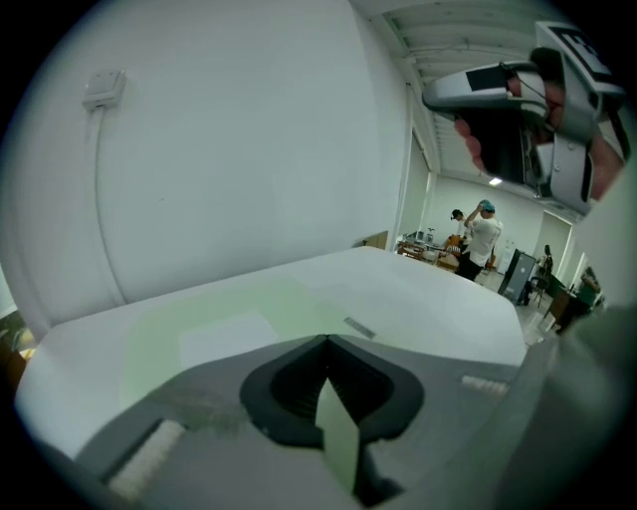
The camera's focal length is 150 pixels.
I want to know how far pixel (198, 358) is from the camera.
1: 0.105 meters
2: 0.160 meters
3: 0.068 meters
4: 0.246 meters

2

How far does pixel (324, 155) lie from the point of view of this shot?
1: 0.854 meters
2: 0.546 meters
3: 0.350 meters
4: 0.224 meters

2

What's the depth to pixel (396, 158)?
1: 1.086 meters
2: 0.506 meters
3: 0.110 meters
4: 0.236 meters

1

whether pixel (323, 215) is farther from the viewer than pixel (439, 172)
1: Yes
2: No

2

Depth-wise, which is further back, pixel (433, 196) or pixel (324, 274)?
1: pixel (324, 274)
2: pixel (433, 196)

2

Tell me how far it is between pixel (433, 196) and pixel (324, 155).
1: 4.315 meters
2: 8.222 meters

1

